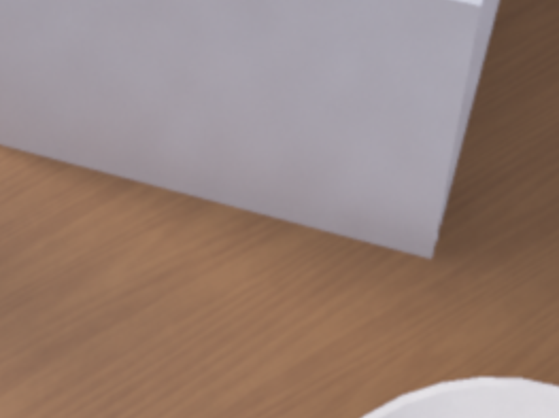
| measured distance the surface at 285,145 to the surface at 319,302 | 97 mm |
| depth at the surface at 296,168 | 412 mm |
| range to the surface at 251,211 | 481 mm |
| the surface at 285,145 observed depth | 392 mm |
